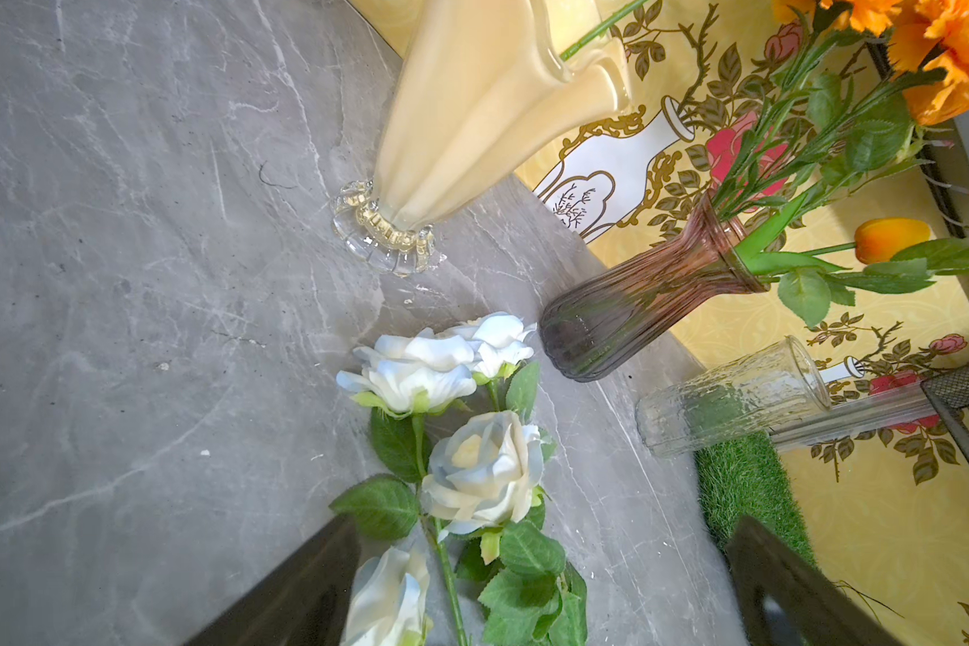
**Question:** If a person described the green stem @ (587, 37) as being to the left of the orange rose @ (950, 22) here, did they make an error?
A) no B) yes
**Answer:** A)

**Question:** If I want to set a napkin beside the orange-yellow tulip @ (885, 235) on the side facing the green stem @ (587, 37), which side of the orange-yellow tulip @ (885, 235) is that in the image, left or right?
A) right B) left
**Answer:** B)

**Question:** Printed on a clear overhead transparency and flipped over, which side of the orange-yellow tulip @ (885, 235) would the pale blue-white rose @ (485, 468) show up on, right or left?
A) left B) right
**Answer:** B)

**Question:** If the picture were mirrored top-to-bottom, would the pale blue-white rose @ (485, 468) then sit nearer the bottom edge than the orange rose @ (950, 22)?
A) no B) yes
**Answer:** A)

